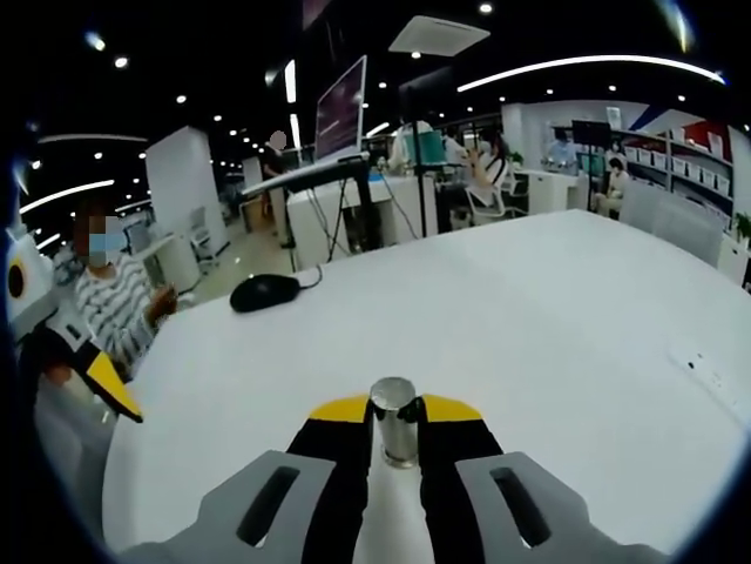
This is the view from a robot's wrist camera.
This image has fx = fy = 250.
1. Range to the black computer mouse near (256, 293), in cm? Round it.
Around 31 centimetres.
